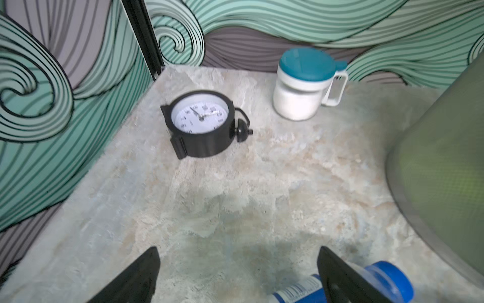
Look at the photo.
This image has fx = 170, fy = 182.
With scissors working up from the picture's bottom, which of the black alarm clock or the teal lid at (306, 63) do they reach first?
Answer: the black alarm clock
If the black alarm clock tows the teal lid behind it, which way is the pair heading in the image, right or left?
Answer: left
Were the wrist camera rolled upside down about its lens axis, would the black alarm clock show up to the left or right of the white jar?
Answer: right
